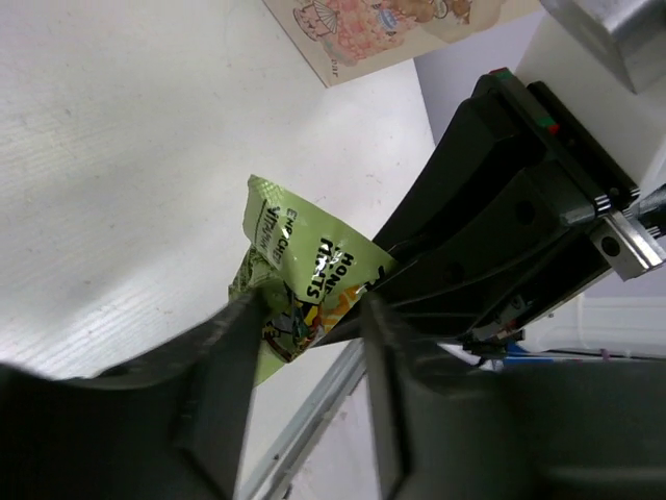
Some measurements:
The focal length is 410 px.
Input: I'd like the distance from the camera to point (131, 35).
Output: Depth: 26.9 centimeters.
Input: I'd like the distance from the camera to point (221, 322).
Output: Depth: 10.9 centimeters.
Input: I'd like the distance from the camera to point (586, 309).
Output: Depth: 44.8 centimeters.
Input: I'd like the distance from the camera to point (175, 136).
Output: Depth: 29.2 centimeters.
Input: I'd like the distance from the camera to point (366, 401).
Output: Depth: 47.0 centimeters.
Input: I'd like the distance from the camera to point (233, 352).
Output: Depth: 11.2 centimeters.
